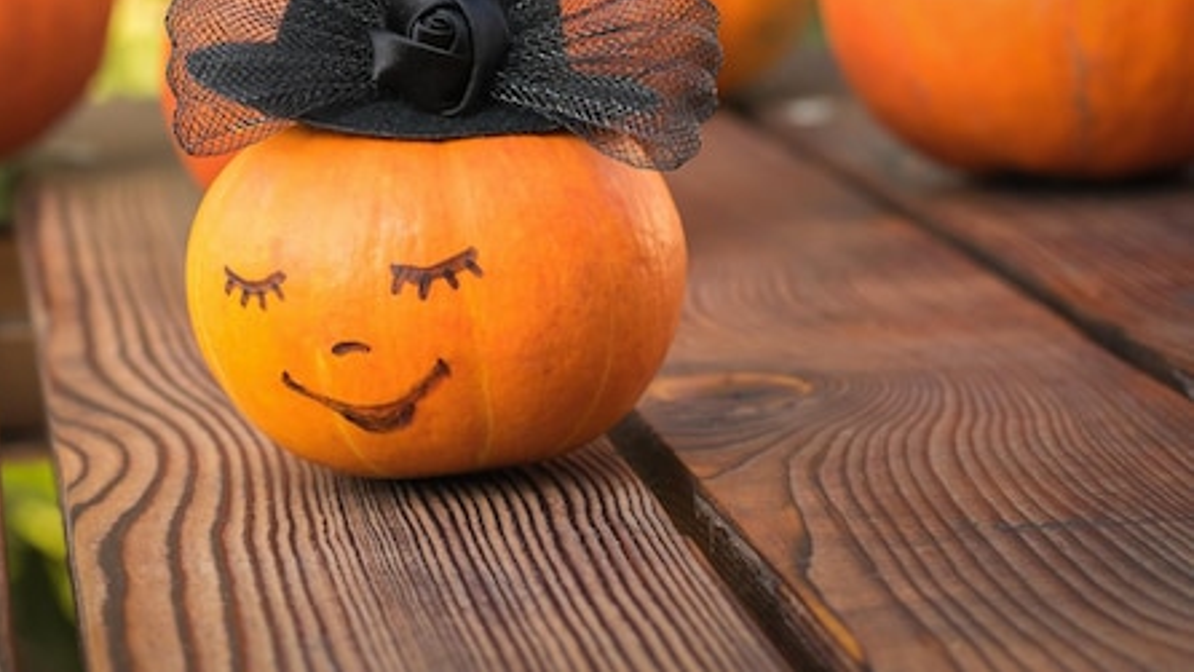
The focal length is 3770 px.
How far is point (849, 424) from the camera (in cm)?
80.4
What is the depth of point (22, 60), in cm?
113.1
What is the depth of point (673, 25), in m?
0.764
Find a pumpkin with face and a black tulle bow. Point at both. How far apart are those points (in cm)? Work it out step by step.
Pumpkin with face: at (435, 137), depth ≈ 75.2 cm
Black tulle bow: at (435, 41), depth ≈ 75.0 cm
Difference in the image plane ≈ 1.9 cm
Depth difference = 75.2 - 75.0 = 0.2 cm
Straight-line distance = sqrt(difference in the image plane^2 + depth difference^2) = sqrt(1.9^2 + 0.2^2) = 1.9 cm
